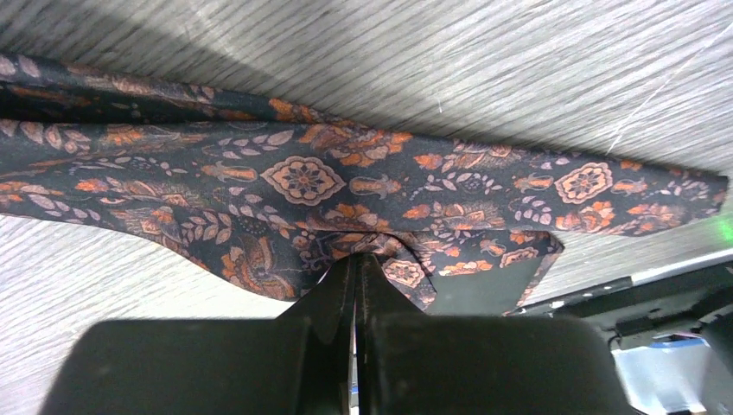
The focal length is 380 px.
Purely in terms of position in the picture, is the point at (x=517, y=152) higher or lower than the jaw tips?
Higher.
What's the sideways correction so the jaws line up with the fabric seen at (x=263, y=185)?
Left: 1.0 in.
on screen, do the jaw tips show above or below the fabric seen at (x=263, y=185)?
Below.
